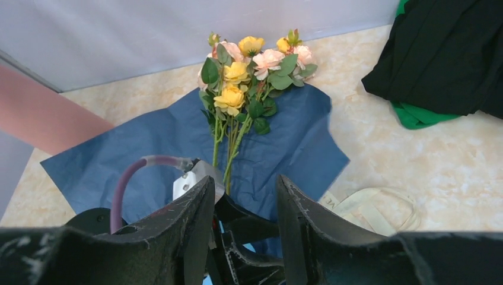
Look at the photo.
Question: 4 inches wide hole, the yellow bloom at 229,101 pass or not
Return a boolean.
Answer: true

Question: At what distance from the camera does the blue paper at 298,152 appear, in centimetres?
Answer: 48.0 centimetres

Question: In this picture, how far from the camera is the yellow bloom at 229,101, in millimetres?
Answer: 502 millimetres

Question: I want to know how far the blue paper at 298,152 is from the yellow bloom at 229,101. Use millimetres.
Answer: 165 millimetres

